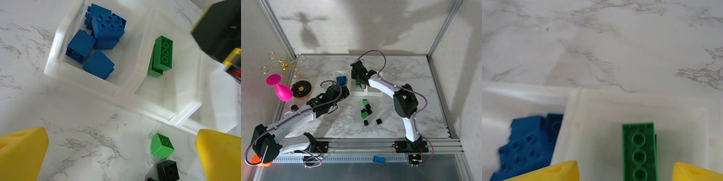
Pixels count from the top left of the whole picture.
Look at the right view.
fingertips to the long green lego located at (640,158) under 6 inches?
Yes.

